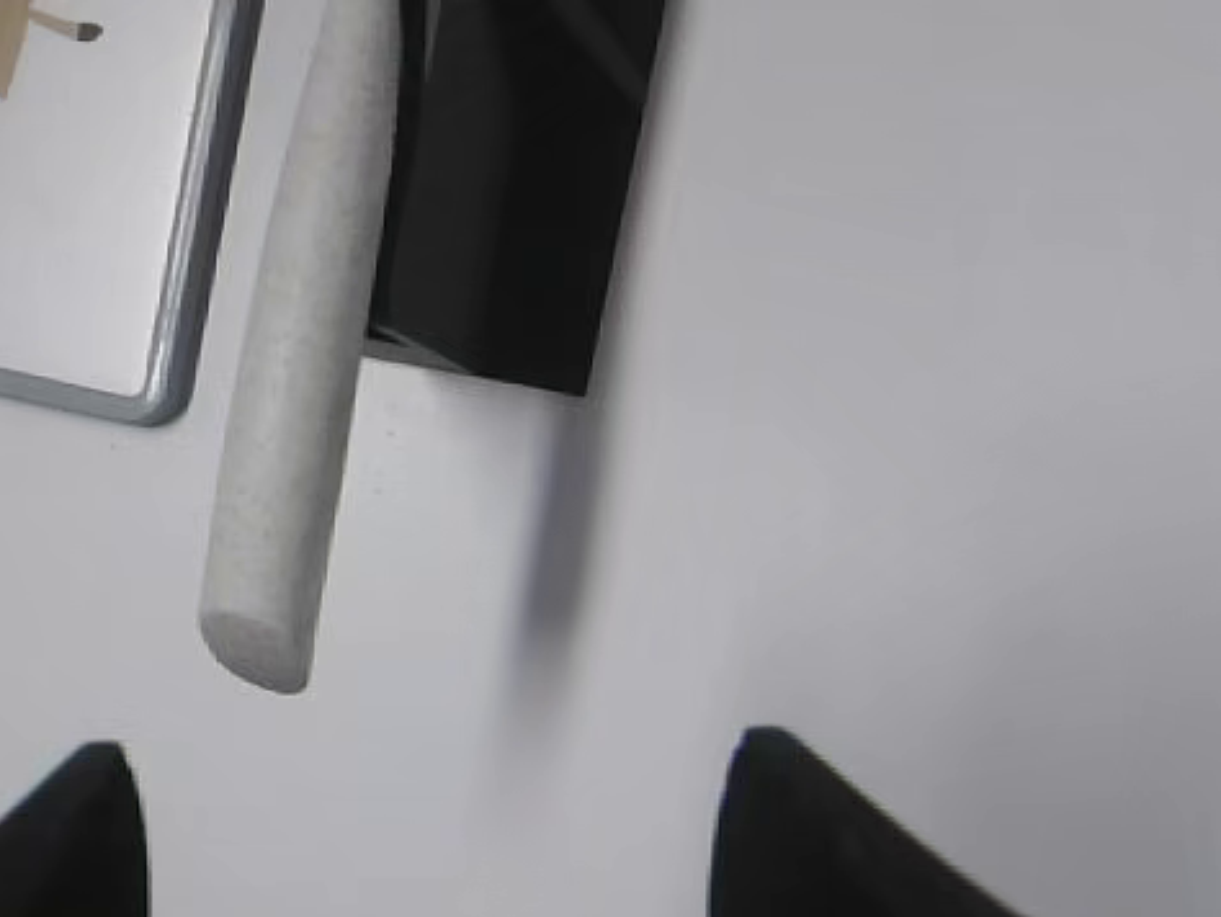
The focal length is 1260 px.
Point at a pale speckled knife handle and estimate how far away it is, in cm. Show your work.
Location: (305, 336)
Endpoints: (247, 332), (362, 350)
Apparent span = sqrt((362 - 247)^2 + (350 - 332)^2) = 116 px
Actual span ≈ 2.0 cm
Depth = focal length * actual span / apparent span = 1260 * 2.0 / 116 = 21.7 cm
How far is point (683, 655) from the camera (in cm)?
34.9
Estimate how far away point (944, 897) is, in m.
0.089
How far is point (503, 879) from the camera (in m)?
0.363
